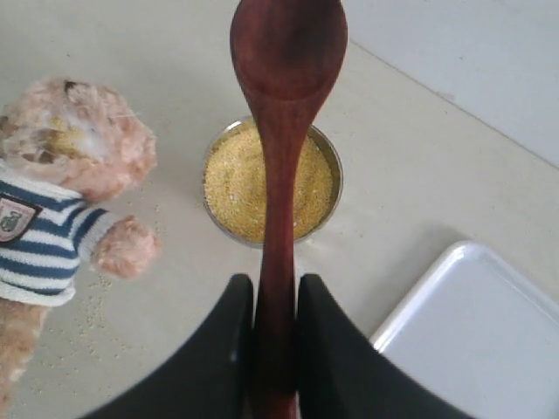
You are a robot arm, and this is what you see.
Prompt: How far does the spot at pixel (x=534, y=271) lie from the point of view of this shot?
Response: 44 cm

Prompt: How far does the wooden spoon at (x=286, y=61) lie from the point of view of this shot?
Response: 13 cm

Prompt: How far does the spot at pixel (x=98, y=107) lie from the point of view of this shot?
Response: 34 cm

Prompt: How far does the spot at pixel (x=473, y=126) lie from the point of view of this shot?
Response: 50 cm

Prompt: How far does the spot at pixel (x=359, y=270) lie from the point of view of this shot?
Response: 44 cm

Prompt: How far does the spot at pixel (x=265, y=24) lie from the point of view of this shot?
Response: 13 cm

